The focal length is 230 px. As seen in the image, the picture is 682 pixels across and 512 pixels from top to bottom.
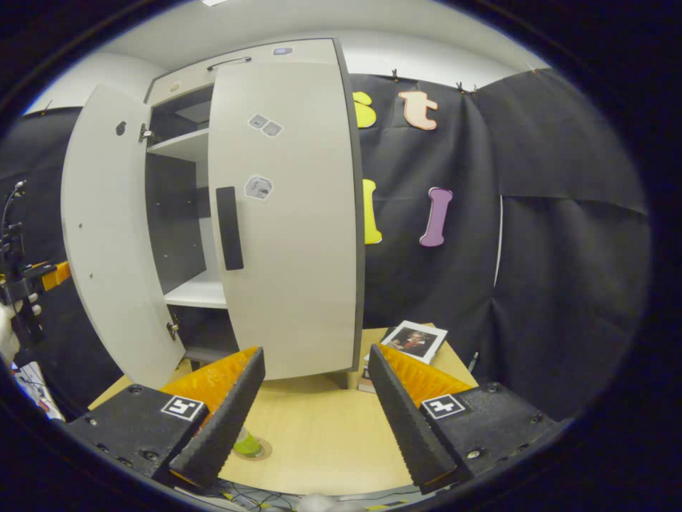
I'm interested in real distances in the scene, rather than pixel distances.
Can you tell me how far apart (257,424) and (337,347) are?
318 mm

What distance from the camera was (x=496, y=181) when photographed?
870mm

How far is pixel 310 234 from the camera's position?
1.315ft

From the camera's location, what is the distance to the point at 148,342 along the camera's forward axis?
0.357 metres

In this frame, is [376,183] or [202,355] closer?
[202,355]

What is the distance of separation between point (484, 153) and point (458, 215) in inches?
16.02

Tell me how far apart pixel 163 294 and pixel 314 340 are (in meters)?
0.414

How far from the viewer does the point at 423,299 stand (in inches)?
41.05

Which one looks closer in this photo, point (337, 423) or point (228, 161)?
point (228, 161)

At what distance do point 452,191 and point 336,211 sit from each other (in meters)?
0.771

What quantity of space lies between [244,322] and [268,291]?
0.092 m

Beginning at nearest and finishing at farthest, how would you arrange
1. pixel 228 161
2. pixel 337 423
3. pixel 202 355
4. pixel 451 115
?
pixel 228 161
pixel 337 423
pixel 202 355
pixel 451 115

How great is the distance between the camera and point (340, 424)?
1.325 ft

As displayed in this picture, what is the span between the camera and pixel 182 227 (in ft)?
1.769

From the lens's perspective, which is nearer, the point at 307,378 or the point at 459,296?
the point at 307,378

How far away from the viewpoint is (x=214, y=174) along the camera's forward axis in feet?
1.063

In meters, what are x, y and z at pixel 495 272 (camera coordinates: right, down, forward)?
(0.806, 0.085, 0.975)

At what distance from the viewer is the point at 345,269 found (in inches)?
16.89

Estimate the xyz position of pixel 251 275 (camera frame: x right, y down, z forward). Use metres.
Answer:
(-0.162, 0.040, 0.389)

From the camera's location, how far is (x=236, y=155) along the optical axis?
32.8 centimetres

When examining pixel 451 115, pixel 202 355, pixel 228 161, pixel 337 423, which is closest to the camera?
pixel 228 161

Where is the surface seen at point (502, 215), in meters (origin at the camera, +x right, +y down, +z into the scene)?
(0.801, -0.223, 0.889)

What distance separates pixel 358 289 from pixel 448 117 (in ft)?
3.465
